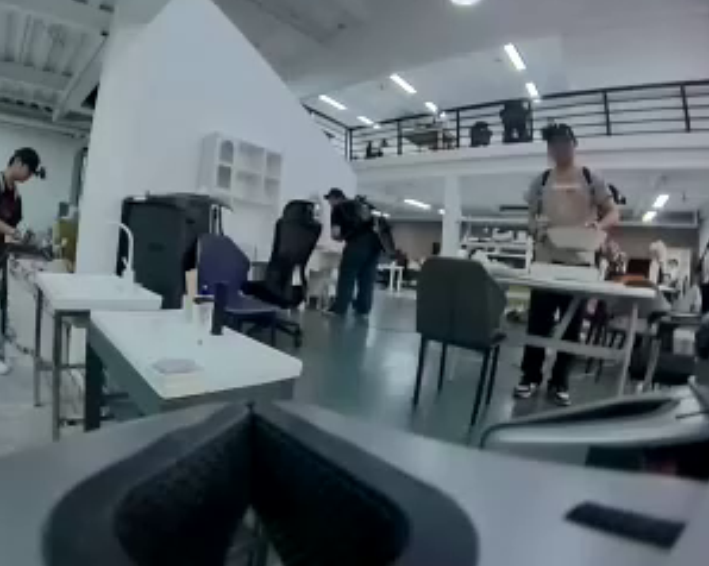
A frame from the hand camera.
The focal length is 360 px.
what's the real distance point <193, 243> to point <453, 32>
6.81 meters
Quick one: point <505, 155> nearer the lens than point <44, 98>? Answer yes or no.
No
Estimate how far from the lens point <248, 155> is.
3.54 meters
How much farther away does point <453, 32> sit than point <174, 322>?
4.95 meters
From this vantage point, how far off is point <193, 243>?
1.98 meters
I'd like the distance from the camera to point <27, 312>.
1.69 meters
